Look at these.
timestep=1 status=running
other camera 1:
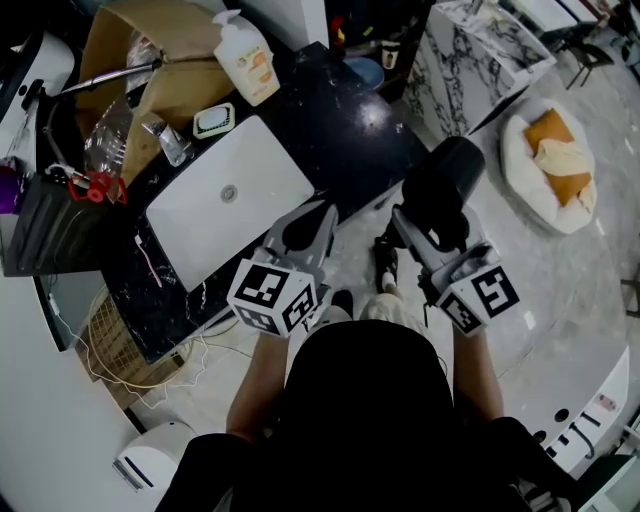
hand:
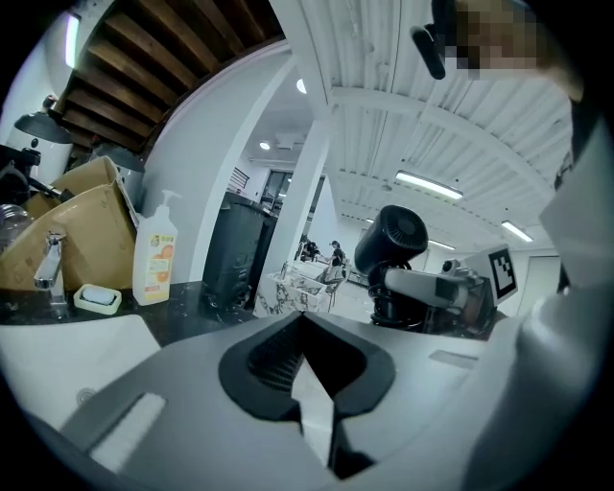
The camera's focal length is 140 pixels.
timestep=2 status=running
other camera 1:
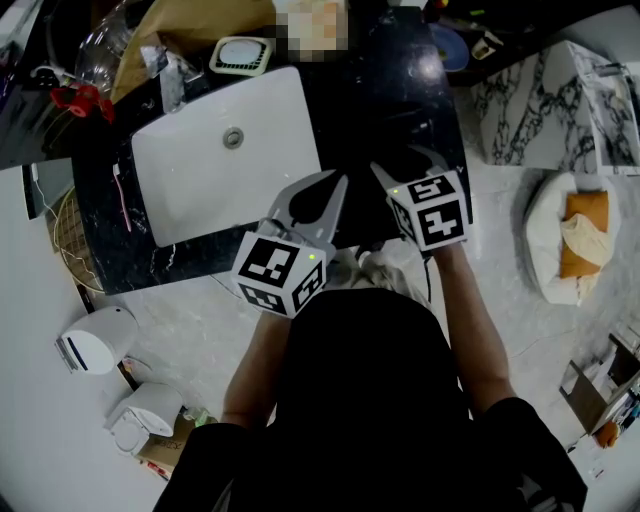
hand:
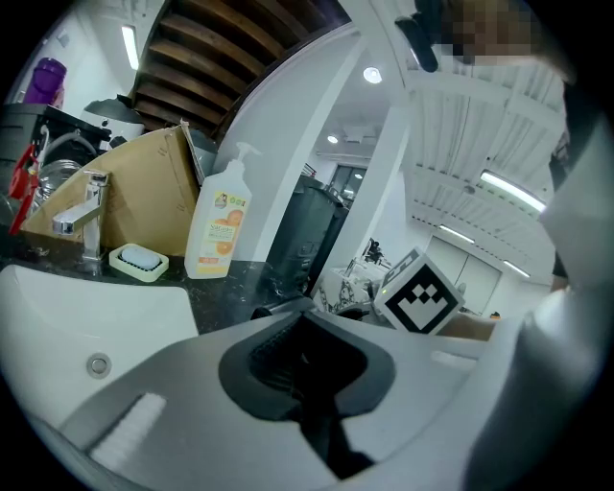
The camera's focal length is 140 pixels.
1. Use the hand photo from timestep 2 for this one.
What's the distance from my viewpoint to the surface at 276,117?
83.4 cm
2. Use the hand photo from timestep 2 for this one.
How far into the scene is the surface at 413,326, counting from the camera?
9.9 cm
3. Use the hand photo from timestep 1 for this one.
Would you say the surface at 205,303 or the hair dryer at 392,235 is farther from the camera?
the surface at 205,303
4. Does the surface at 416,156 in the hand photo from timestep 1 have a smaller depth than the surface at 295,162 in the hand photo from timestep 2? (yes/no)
no
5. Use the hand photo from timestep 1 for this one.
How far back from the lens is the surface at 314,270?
208.8 cm
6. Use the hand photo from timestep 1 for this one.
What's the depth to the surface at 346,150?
220.6 cm
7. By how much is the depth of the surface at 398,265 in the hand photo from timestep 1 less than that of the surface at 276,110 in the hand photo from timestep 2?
70.1 cm
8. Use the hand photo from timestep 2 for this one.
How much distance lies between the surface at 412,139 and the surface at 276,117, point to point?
204.9 cm
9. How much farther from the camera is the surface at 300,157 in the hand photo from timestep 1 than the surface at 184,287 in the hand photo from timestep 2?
124.8 cm
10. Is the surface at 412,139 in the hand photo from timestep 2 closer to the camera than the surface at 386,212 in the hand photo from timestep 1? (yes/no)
no
